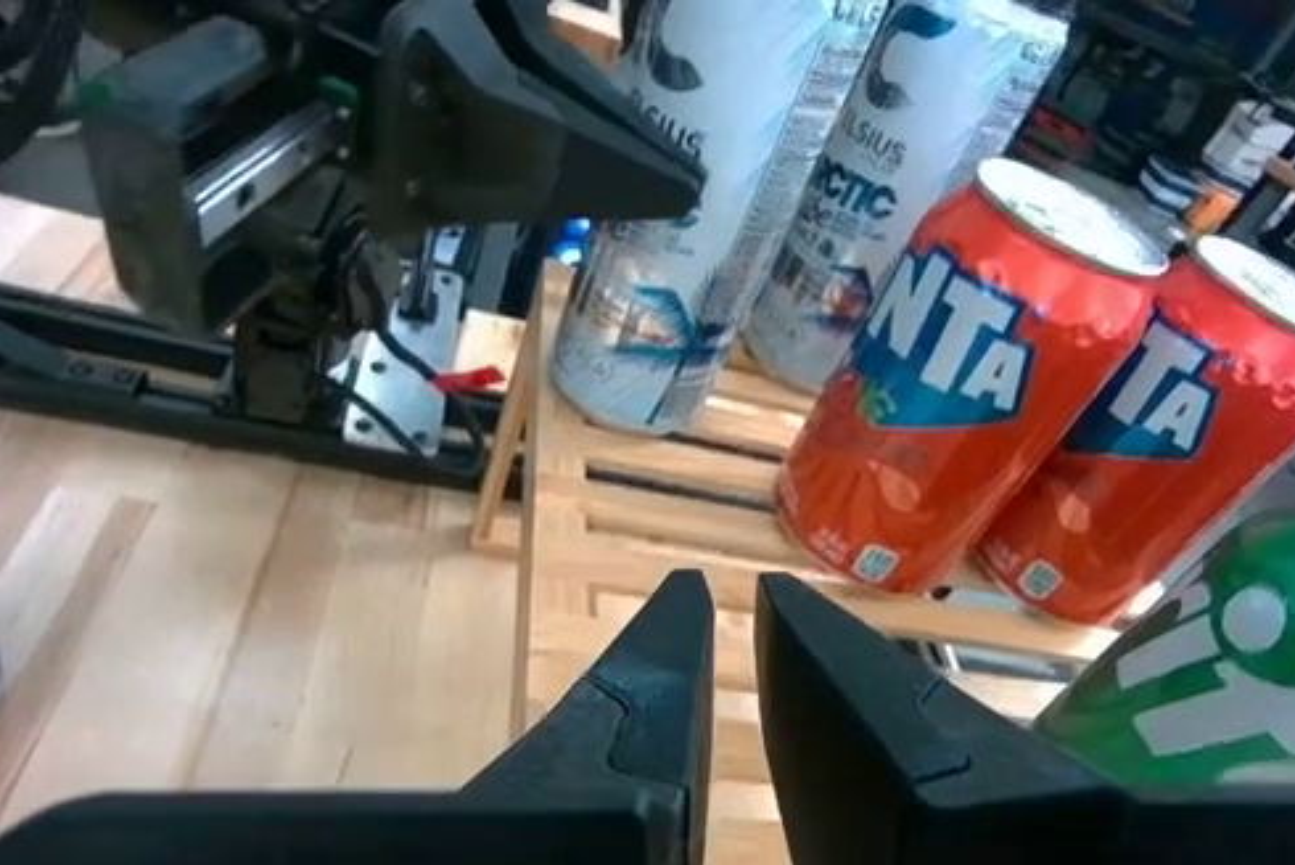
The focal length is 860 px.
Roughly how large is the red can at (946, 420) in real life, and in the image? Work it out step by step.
Real size ≈ 12.4 cm
Edges: (856, 578), (1080, 191)
Size in the image = √((1080 - 856)² + (578 - 191)²) = 447 px
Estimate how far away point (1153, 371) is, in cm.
24.1
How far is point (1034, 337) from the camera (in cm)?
20.7
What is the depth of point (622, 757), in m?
0.06
